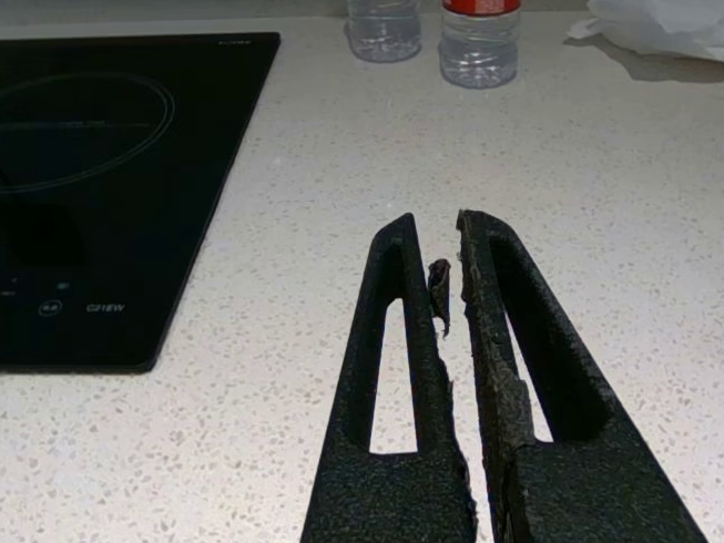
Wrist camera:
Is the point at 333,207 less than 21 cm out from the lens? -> no
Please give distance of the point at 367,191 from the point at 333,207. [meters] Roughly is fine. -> 0.03 m
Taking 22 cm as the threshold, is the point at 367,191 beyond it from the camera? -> yes
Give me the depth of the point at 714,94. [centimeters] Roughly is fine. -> 54 cm
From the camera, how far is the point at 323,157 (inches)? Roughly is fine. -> 20 in
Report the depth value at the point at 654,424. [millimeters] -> 316 mm
